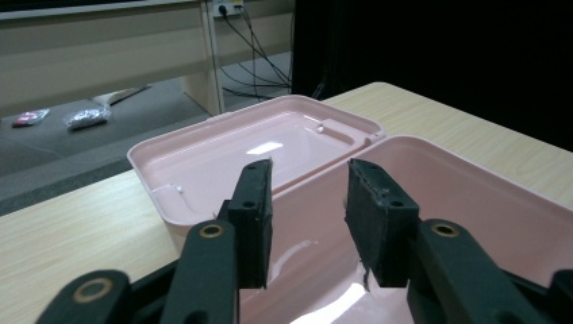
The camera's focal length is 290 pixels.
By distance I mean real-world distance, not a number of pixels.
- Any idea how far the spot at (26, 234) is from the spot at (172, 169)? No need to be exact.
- approx. 20 centimeters
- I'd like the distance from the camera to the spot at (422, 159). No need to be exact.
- approx. 26 centimeters
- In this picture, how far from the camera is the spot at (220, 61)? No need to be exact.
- approx. 159 centimeters
